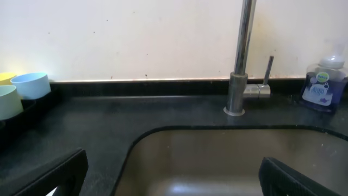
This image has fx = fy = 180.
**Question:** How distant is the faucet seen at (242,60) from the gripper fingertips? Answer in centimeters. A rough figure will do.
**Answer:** 31 cm.

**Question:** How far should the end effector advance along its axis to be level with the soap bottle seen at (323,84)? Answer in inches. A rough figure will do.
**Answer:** 11 in.

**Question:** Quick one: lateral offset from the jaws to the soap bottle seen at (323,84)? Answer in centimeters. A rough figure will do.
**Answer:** Right 32 cm.

